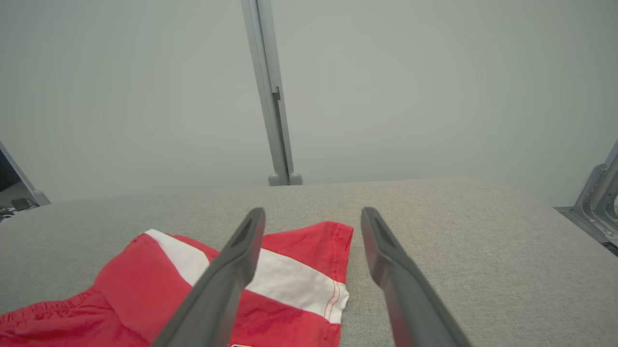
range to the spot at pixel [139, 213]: 415mm
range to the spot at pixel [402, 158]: 729mm
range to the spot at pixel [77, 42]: 615mm
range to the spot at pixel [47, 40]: 613mm
